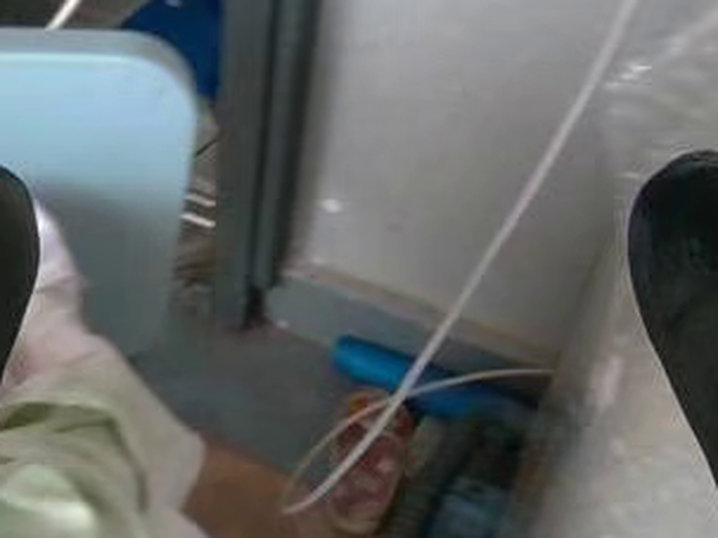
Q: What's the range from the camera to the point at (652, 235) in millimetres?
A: 103 millimeters.
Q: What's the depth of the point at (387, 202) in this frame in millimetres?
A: 1010 millimeters.
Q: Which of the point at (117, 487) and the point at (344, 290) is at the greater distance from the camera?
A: The point at (344, 290).
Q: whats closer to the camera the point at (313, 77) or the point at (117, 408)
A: The point at (117, 408).
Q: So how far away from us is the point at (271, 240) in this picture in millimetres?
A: 1037 millimeters.
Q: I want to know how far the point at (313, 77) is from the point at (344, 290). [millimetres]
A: 257 millimeters.
